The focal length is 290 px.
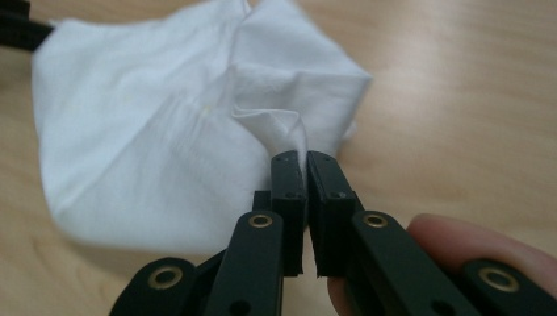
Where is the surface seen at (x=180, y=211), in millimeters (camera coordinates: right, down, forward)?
(-38, 21, 112)

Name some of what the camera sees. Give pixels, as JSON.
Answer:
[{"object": "cloth", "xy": [163, 132]}]

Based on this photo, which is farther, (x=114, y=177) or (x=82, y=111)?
(x=82, y=111)

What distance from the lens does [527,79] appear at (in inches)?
8.93

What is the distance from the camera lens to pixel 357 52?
248mm

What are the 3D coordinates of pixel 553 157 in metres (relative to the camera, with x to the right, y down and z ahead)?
(0.178, 0.000, 0.183)

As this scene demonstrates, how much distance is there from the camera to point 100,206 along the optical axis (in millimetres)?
121

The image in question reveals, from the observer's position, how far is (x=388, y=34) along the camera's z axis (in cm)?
26.4

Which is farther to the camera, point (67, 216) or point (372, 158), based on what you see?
point (372, 158)

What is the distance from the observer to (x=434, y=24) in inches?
10.82

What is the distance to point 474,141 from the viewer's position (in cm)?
19.1

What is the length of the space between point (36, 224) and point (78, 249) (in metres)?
0.03

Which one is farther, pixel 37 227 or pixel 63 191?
pixel 37 227

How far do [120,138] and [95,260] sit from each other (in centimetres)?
6.5

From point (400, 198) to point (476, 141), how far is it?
0.245 feet

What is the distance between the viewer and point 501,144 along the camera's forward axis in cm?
18.9

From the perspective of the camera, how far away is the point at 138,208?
0.12 m

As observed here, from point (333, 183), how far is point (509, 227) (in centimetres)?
14.2
